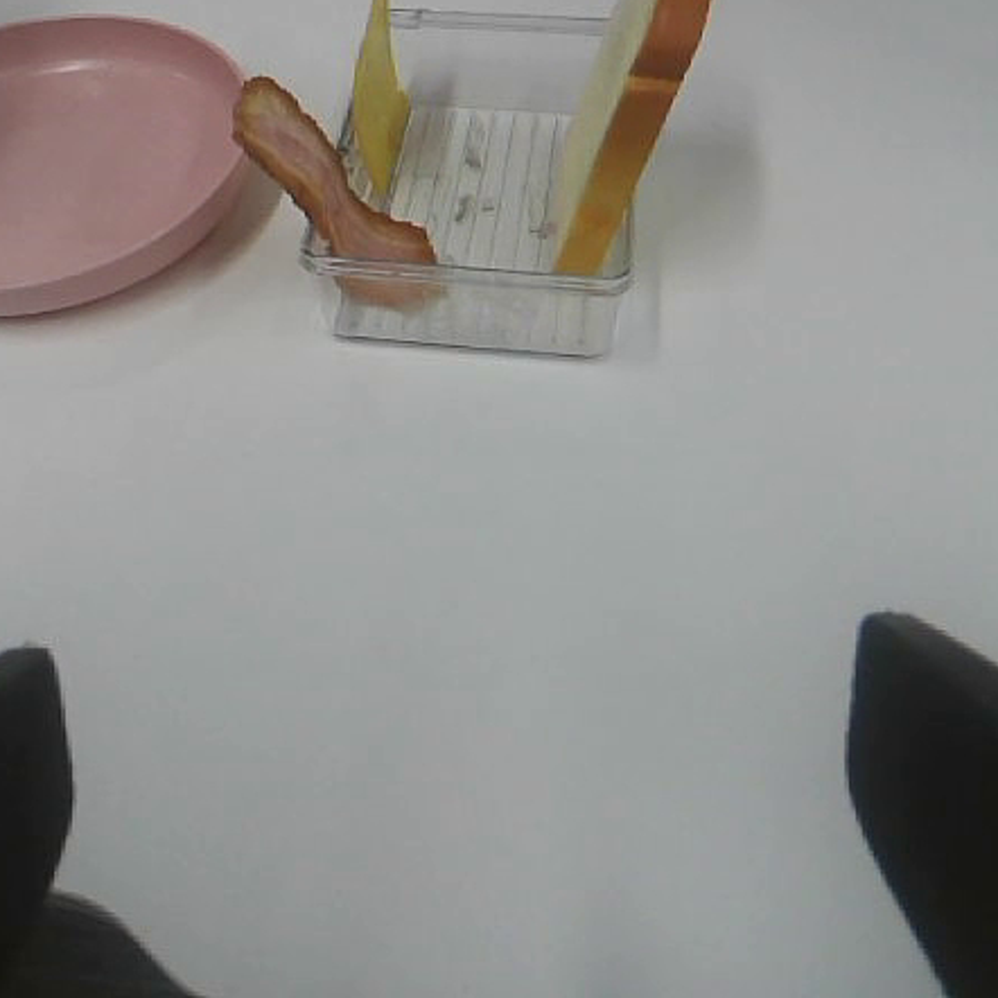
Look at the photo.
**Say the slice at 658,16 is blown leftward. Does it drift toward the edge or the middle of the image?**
the middle

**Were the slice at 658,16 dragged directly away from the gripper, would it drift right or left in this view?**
right

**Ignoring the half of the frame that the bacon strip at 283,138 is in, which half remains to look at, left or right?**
right

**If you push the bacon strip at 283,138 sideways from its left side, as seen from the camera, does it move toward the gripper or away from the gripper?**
toward the gripper

